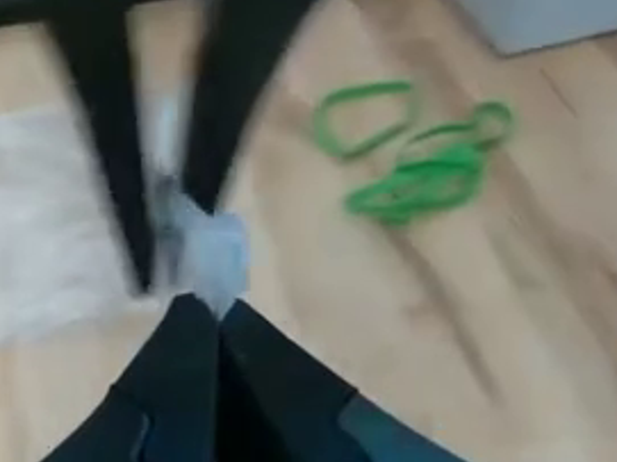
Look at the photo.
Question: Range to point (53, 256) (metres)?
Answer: 0.351 m.

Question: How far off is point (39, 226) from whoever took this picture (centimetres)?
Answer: 36.2 cm.

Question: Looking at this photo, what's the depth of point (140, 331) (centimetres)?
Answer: 32.9 cm.

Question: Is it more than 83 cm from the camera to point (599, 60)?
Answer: No.

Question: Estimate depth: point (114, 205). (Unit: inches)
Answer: 5.5 in.

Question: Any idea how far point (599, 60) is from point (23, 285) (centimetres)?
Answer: 34.9 cm.

